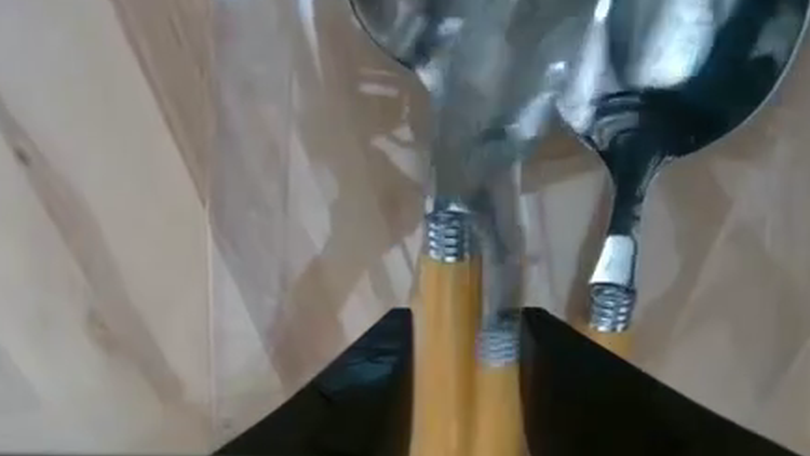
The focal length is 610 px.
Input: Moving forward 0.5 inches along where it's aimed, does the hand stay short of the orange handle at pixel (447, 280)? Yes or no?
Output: Yes
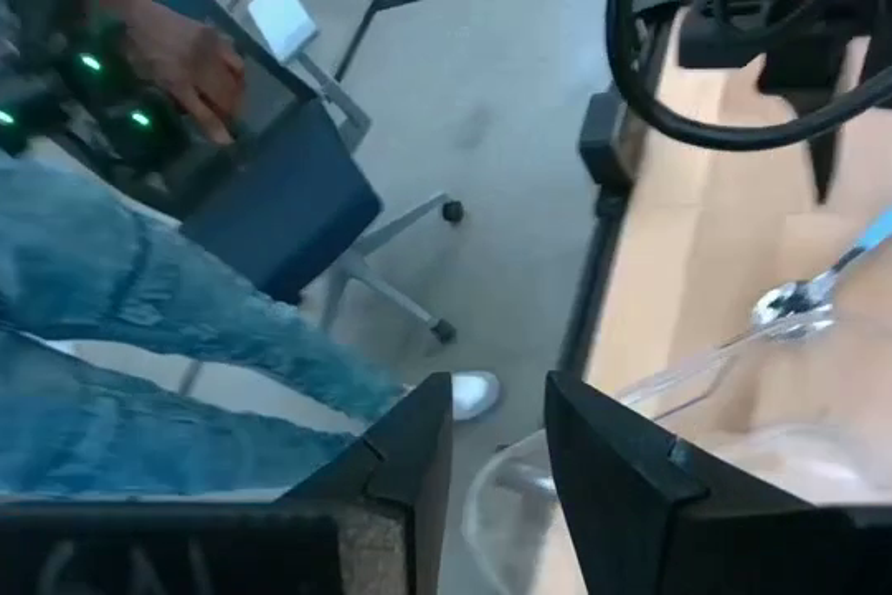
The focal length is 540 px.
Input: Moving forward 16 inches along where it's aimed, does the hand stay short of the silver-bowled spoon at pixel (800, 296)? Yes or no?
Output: No
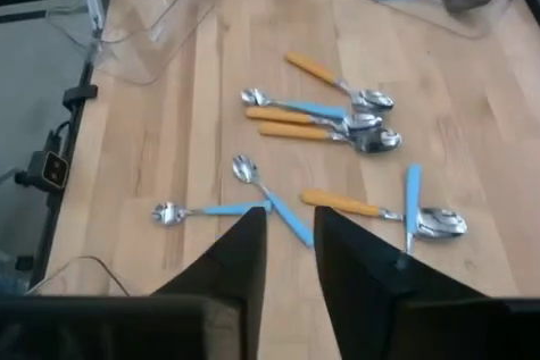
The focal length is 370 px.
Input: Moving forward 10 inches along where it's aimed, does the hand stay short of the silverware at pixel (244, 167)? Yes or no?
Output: Yes
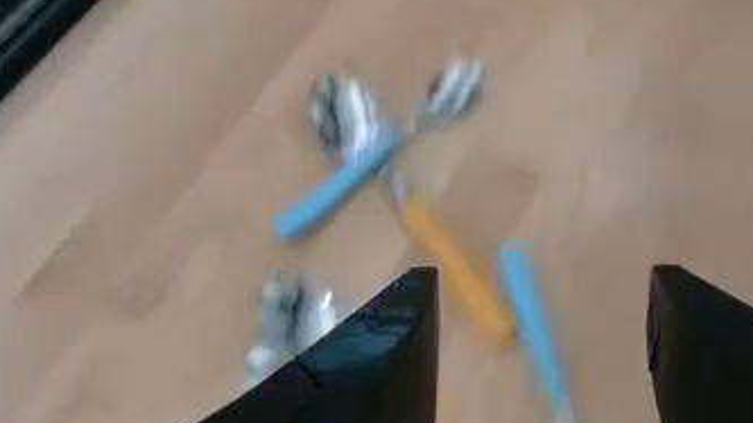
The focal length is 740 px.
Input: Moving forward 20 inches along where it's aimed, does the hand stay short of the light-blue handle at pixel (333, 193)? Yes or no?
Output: No
